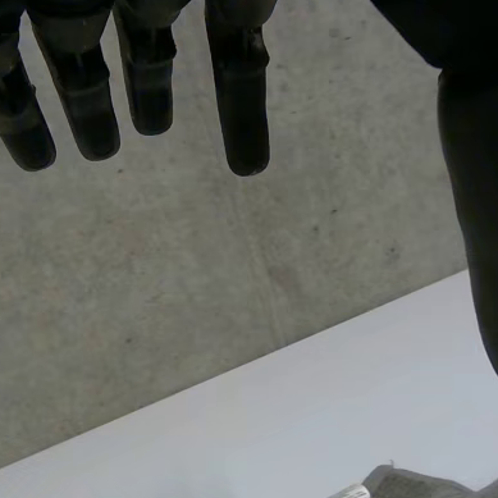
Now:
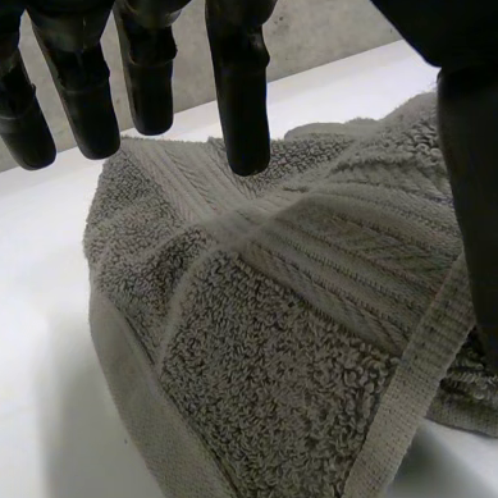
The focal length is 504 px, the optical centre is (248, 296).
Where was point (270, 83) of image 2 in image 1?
[385, 306]
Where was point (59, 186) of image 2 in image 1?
[213, 456]
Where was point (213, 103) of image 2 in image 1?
[333, 329]
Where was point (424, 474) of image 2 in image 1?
out of view
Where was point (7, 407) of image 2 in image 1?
out of view
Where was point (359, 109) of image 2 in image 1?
[497, 392]
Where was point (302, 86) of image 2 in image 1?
[421, 320]
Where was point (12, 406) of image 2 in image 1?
out of view
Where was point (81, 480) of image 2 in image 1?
out of view
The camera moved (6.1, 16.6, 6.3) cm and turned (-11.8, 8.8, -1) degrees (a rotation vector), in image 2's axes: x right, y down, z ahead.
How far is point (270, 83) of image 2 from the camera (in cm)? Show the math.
Same point in image 1: (385, 306)
Lens distortion: small
Without the rotation = (385, 306) rotated by (11.8, -8.8, 1) degrees = (307, 204)
Disparity in y = 204 - 83 = 121 px
Pixels from centre = 204 - 296 = -92 px
Depth = (focal length * move down - pixels from centre * move ahead) / disparity = (504 * 16.6 - (-92) * 6.3) / 121 = (8366.4 - (-579.6)) / 121 = 8946 / 121 = 73.9 cm
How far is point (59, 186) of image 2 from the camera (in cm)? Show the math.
Same point in image 1: (213, 456)
Lens distortion: small
Without the rotation = (213, 456) rotated by (11.8, -8.8, 1) degrees = (135, 348)
Disparity in y = 348 - 186 = 162 px
Pixels from centre = 348 - 296 = 52 px
Depth = (focal length * move down - pixels from centre * move ahead) / disparity = (504 * 16.6 - 52 * 6.3) / 162 = (8366.4 - 327.6) / 162 = 8038.8 / 162 = 49.6 cm
